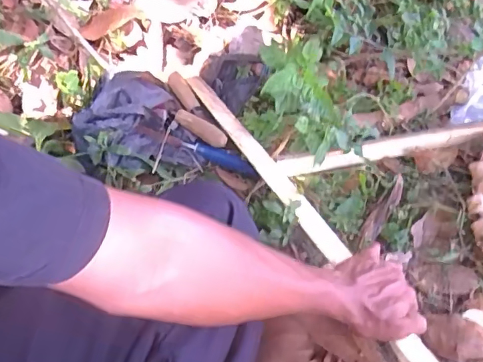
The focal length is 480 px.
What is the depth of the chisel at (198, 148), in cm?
72.1
